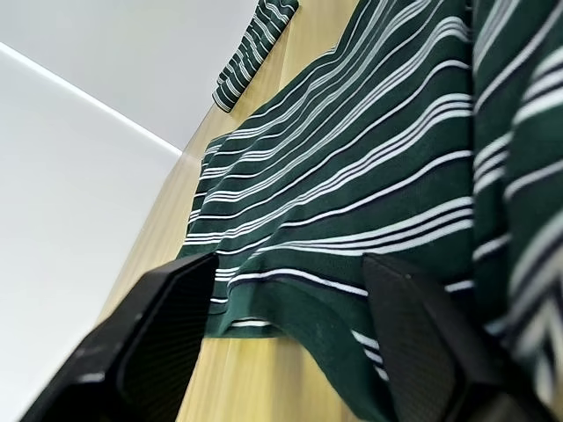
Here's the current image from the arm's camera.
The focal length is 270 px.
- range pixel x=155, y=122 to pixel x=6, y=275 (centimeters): 56.5
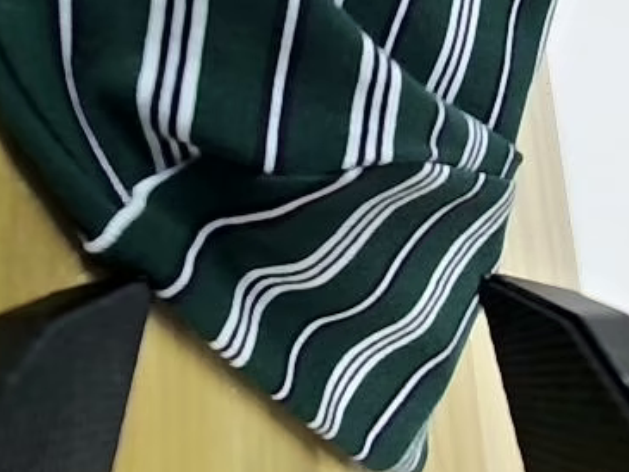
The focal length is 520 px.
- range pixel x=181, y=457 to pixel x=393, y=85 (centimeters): 10.6
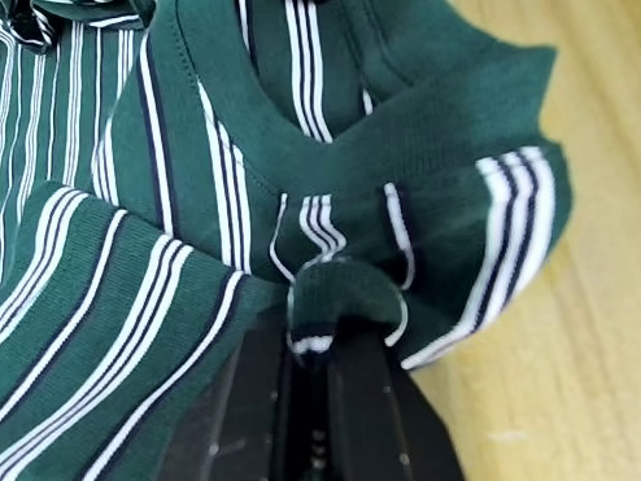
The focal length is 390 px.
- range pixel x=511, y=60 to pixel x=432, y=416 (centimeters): 10.7
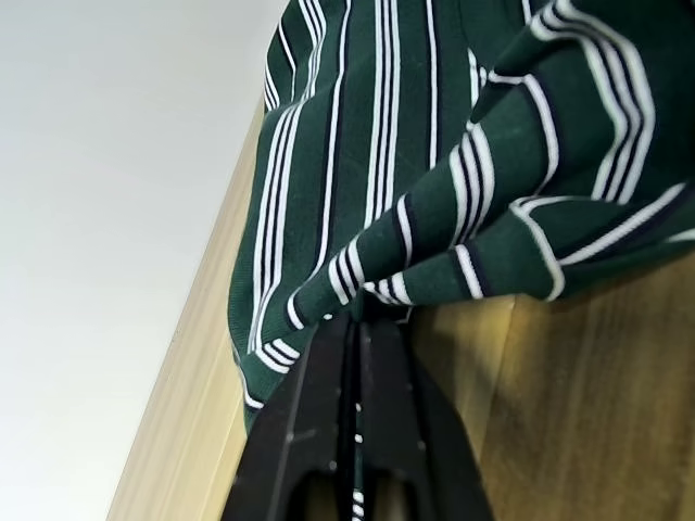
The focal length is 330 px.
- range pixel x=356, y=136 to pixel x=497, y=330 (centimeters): 9.1
